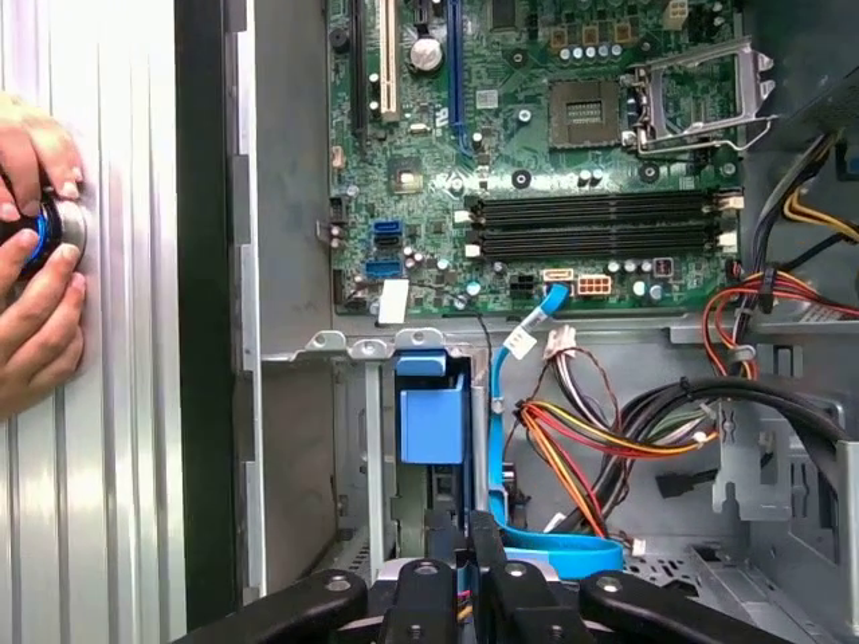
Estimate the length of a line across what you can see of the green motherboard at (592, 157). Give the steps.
True size ≈ 24.2 cm
Edges: (332, 157), (737, 157)
Size in the image = 737 − 332 = 405 px
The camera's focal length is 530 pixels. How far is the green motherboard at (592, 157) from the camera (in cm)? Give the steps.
Depth = focal length × true size / size in the image = 530 × 24.2 / 405 = 31.7 cm
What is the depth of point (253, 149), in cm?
18.7
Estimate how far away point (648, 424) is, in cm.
28.0
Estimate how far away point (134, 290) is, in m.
0.377
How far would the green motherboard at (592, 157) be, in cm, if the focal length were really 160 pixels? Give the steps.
Depth = focal length × true size / size in the image = 160 × 24.2 / 405 = 9.6 cm
